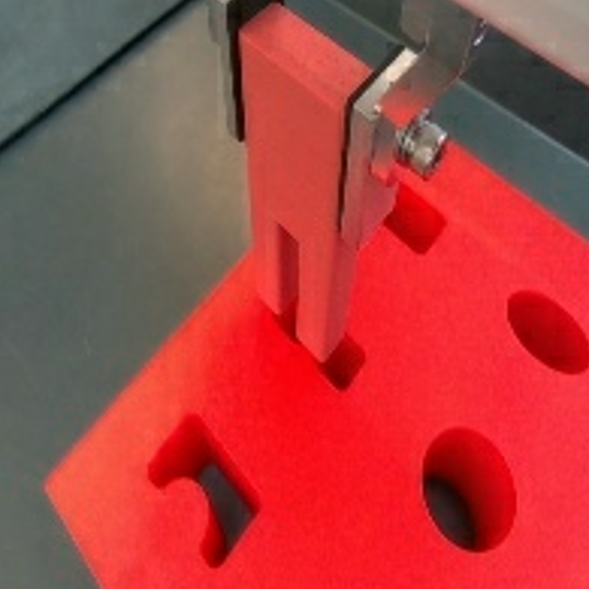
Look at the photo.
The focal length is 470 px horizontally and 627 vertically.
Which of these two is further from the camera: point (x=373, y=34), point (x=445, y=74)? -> point (x=373, y=34)
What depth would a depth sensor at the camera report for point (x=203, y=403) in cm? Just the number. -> 19.7
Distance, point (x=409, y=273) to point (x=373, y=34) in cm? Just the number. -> 21.7
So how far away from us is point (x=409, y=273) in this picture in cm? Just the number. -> 22.2
